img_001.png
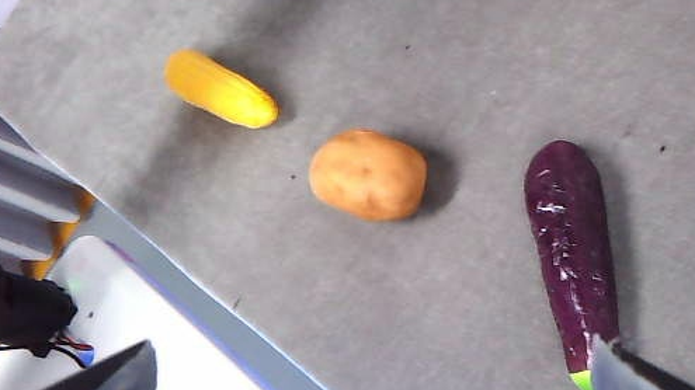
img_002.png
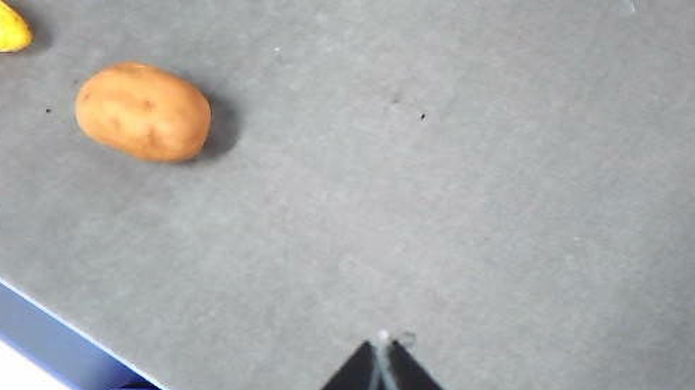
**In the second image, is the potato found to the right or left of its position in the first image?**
left

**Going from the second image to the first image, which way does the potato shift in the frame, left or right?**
right

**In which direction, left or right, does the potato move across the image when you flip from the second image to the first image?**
right

